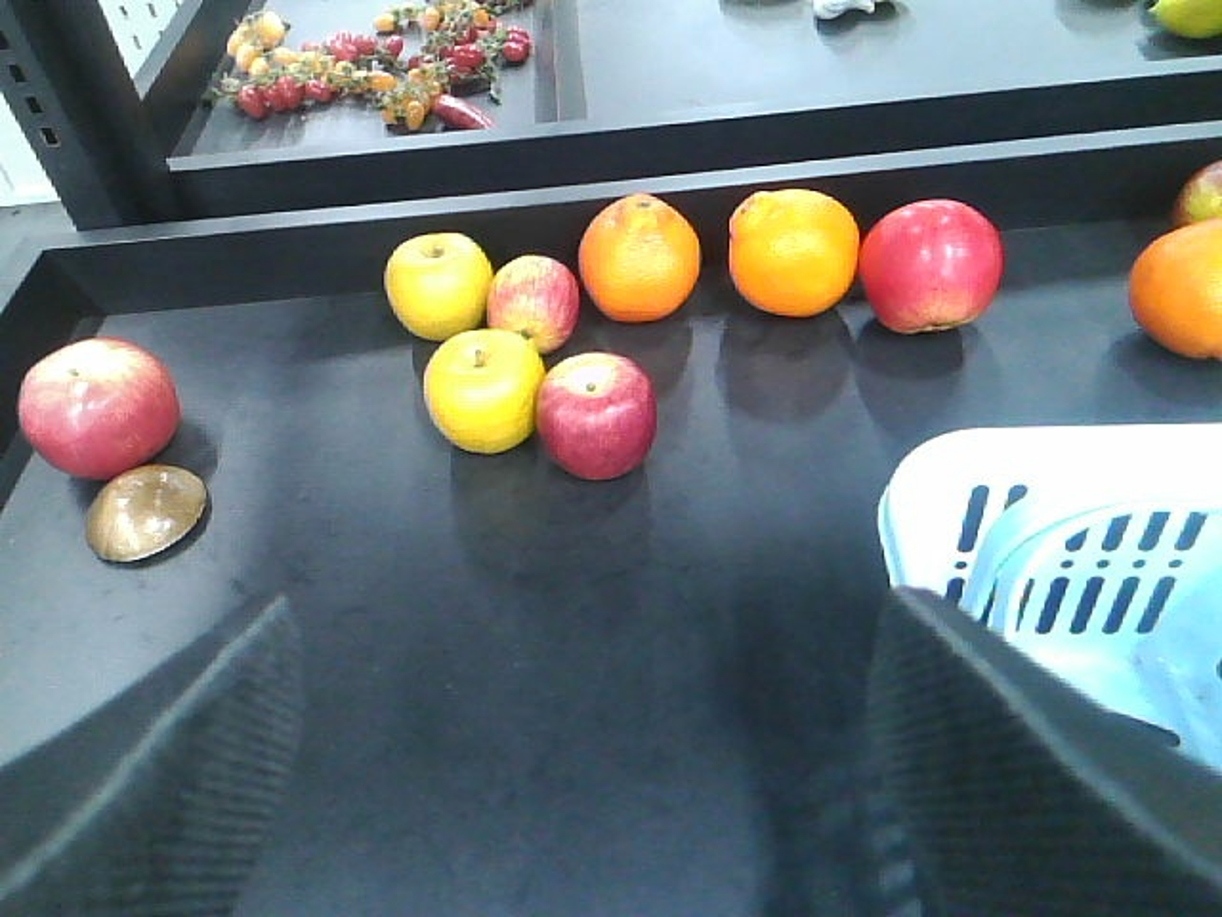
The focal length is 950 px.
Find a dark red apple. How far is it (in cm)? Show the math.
Location: (100, 409)
Edges: (68, 346), (129, 467)
Apparent size = √((129 − 68)² + (467 − 346)²) = 136 px
Physical size ≈ 8.7 cm
Distance = focal length × physical size / apparent size = 950 × 8.7 / 136 = 60.8 cm
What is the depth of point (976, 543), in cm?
45.1
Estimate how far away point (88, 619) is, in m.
0.563
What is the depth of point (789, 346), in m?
0.693
